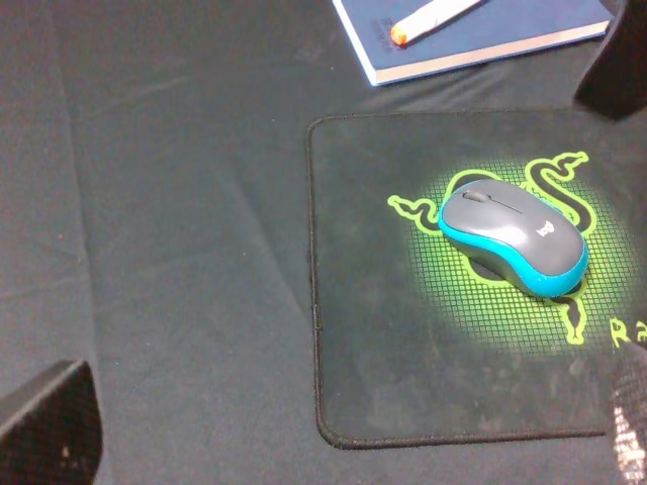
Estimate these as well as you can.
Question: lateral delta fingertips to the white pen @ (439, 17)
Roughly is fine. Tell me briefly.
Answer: Probably 9 cm right.

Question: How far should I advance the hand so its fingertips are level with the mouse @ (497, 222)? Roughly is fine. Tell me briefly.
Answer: Looks like 24 cm.

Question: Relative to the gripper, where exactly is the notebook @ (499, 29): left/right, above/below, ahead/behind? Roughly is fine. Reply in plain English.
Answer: 14 cm right, 4 cm up and 42 cm forward from the fingertips.

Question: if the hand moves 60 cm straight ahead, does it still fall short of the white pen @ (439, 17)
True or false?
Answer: False.

